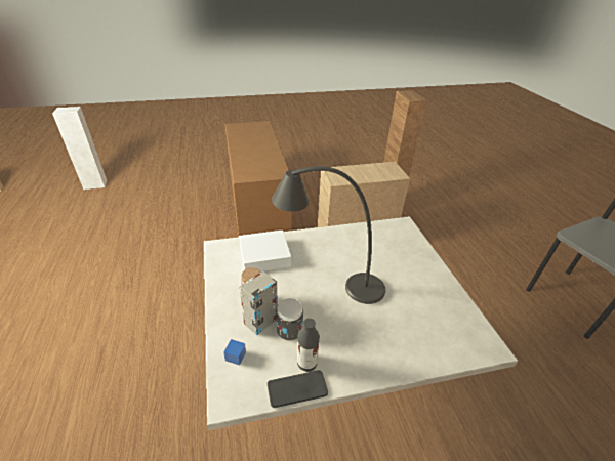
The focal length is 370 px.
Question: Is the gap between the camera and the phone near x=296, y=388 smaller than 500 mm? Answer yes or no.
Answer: no

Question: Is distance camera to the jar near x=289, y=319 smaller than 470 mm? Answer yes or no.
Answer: no

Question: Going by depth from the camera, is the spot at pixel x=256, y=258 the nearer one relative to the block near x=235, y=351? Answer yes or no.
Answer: no

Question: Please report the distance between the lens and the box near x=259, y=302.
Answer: approx. 1019 mm

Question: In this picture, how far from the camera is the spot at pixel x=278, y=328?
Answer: approx. 1067 mm

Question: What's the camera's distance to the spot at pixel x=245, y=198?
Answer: approx. 2228 mm

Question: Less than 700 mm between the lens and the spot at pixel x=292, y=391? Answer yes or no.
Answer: no

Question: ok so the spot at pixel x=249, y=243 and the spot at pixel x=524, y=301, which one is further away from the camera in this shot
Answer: the spot at pixel x=524, y=301

